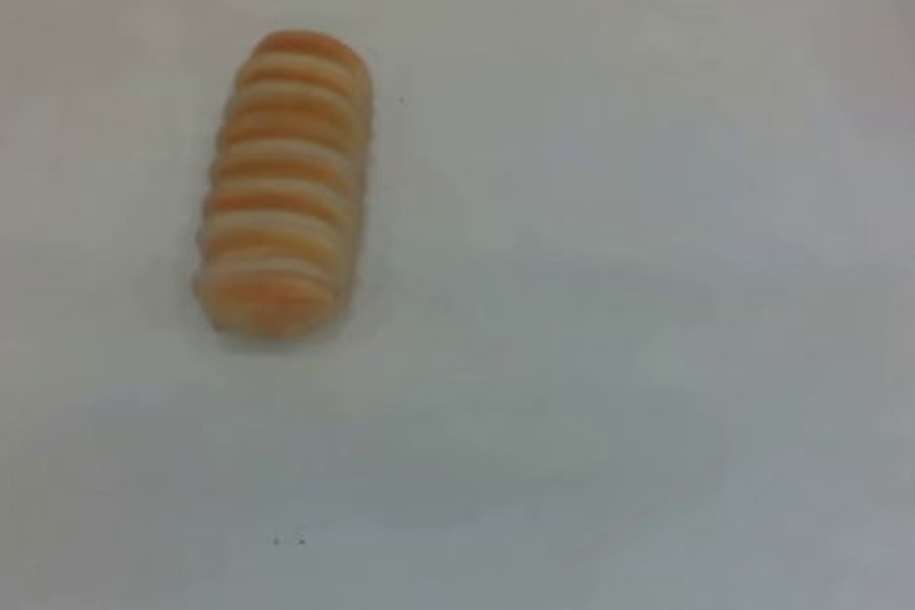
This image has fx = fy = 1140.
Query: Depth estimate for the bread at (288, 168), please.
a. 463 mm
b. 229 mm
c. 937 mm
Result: a. 463 mm
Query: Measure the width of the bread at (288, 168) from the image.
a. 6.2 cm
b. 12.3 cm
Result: a. 6.2 cm
